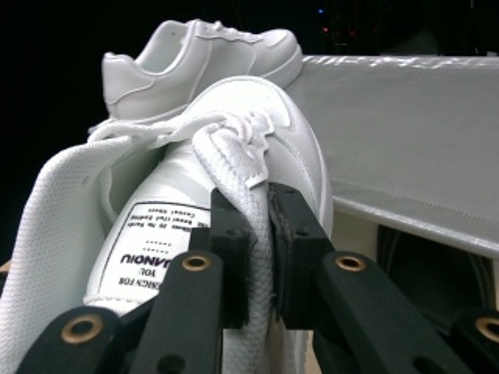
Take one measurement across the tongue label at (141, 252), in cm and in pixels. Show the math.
Real size ≈ 3.3 cm
Endpoints: (110, 294), (179, 204)
Apparent size = √((179 − 110)² + (294 − 204)²) = 113 px
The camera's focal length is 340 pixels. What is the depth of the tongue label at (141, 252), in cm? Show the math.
Depth = focal length × real size / apparent size = 340 × 3.3 / 113 = 9.9 cm
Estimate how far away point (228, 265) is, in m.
0.076
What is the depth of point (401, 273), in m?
0.364
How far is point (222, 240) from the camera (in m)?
0.076
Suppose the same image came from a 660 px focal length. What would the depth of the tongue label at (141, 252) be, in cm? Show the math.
Depth = focal length × real size / apparent size = 660 × 3.3 / 113 = 19.3 cm
